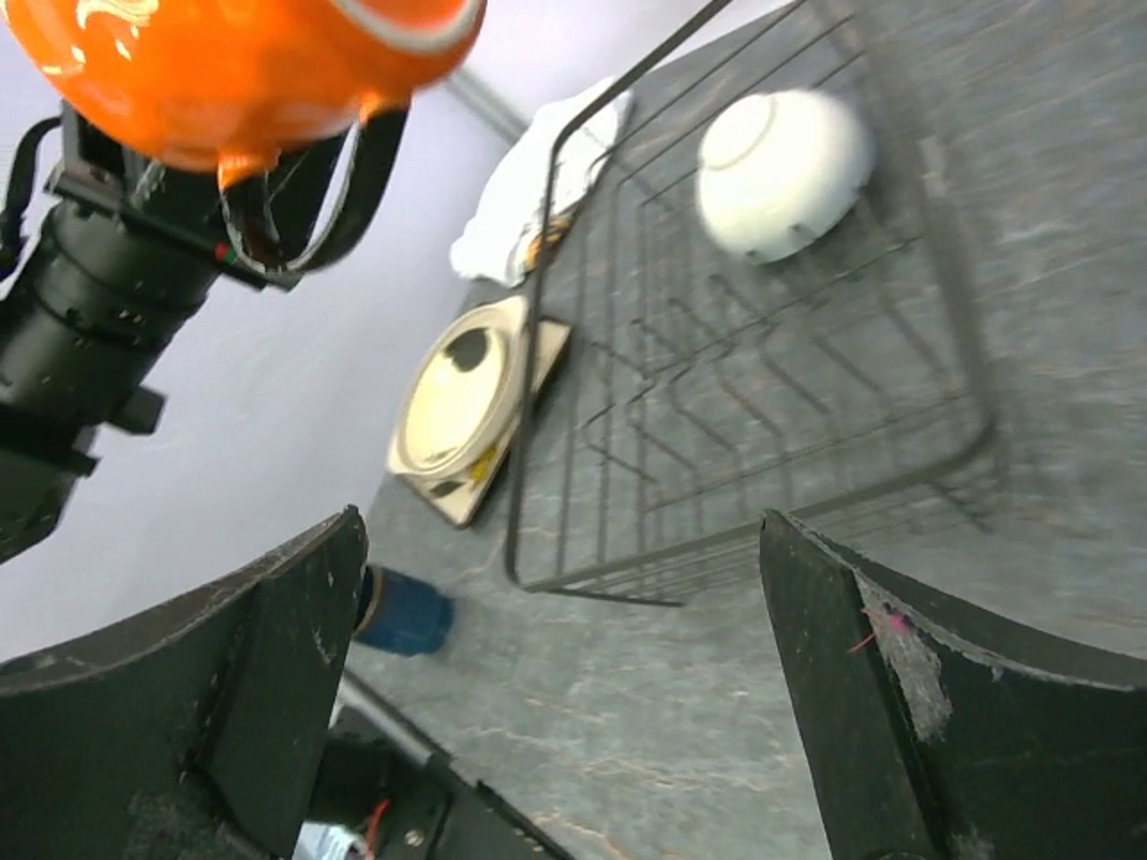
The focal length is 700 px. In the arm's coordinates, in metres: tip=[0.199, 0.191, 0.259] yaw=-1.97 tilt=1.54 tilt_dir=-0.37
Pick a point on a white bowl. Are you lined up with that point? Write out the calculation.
White bowl: pixel (785, 160)
Going straight down, the gripper lands at: (982, 737)
Gap right in the image ≈ 0.024 m (measured in the arm's xy plane; from this camera angle, the point appears left of the landing spot)
Gap up in the image ≈ 0.311 m
Image right, in the arm's axes = (cos(yaw), sin(yaw)) = (cos(-1.97), sin(-1.97)) = (-0.389, -0.921)
Image up, in the arm's axes = (-sin(yaw), cos(yaw)) = (0.921, -0.389)
Move = gap right × image right + gap up × image up = 0.024 × (-0.389, -0.921) + 0.311 × (0.921, -0.389) = (0.277, -0.143) m
Goal = tip + move = (0.199, 0.191) + (0.277, -0.143) = (0.476, 0.048) m
Distance to move = √(0.277² + (-0.143)²) = 0.312 m
Lined up (within 0.02 m)? 0.312 ≥ 0.02, so no
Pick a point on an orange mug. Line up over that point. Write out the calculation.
Orange mug: pixel (217, 88)
Going straight down, the gripper lands at: (982, 737)
Gap right in the image ≈ -0.013 m
Gap up in the image ≈ 0.076 m
Image right, in the arm's axes = (cos(yaw), sin(yaw)) = (cos(-1.97), sin(-1.97)) = (-0.389, -0.921)
Image up, in the arm's axes = (-sin(yaw), cos(yaw)) = (0.921, -0.389)
Move = gap right × image right + gap up × image up = -0.013 × (-0.389, -0.921) + 0.076 × (0.921, -0.389) = (0.075, -0.018) m
Goal = tip + move = (0.199, 0.191) + (0.075, -0.018) = (0.274, 0.173) m
Distance to move = √(0.075² + (-0.018)²) = 0.077 m
Already lined up (within 0.02 m)? 0.077 ≥ 0.02, so no
